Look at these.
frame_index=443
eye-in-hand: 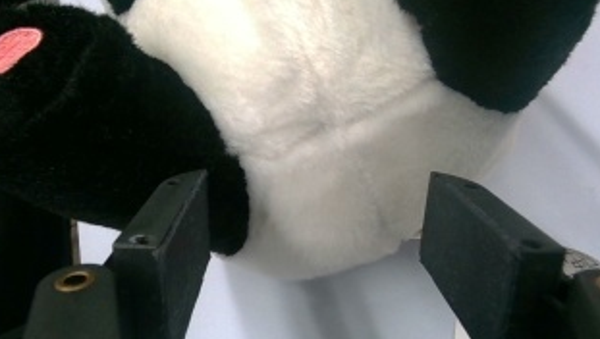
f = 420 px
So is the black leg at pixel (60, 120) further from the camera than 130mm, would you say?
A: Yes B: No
B
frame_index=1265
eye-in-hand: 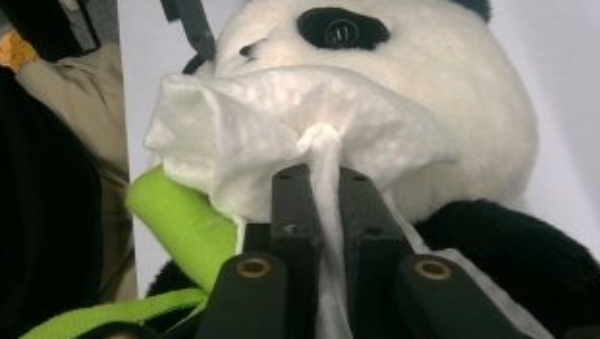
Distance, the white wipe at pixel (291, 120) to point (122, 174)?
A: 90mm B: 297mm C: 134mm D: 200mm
B
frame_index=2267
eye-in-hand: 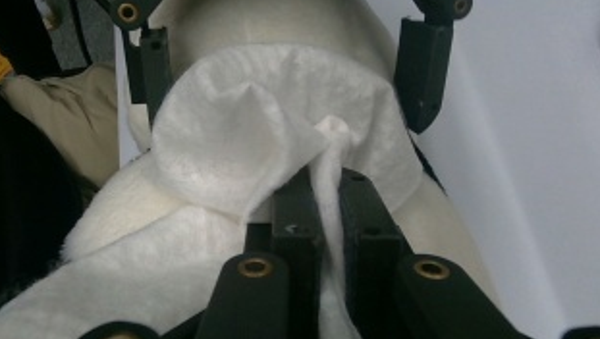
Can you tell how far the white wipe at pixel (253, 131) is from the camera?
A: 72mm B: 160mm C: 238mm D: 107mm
D
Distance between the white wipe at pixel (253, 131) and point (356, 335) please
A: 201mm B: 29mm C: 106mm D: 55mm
D
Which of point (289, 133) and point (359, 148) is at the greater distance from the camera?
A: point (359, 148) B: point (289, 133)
A
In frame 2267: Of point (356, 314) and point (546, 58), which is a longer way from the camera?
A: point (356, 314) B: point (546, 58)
B
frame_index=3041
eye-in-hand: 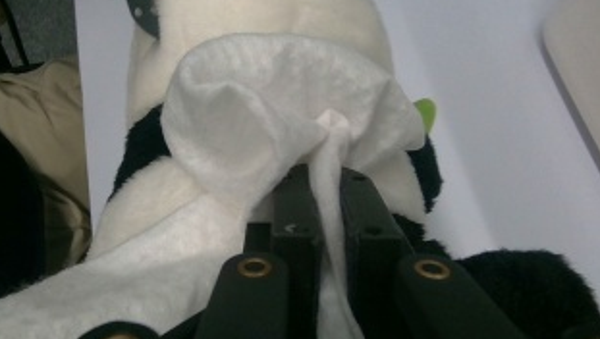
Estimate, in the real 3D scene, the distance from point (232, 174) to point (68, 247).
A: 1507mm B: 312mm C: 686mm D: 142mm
B
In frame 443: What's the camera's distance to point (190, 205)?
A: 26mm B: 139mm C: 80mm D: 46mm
C
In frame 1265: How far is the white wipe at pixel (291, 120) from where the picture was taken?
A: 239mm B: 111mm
B
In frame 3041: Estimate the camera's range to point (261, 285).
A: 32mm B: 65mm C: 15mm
B
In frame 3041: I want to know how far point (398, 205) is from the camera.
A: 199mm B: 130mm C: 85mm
B
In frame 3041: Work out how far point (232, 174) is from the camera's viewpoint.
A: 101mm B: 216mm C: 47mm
A
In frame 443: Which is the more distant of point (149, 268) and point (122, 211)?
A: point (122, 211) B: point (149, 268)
A
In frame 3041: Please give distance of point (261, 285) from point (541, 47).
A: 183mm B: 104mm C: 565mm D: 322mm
D
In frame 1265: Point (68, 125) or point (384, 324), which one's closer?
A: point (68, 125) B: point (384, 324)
B
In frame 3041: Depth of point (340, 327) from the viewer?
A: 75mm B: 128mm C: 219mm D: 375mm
A
